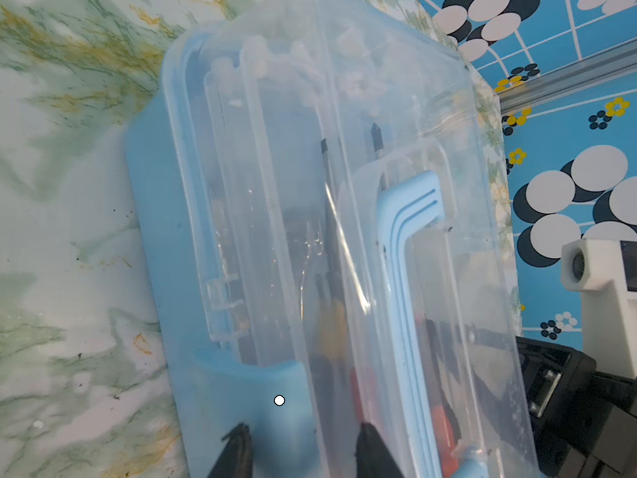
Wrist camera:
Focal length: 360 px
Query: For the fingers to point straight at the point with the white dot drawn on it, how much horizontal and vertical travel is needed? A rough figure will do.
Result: 1 cm left / 1 cm up
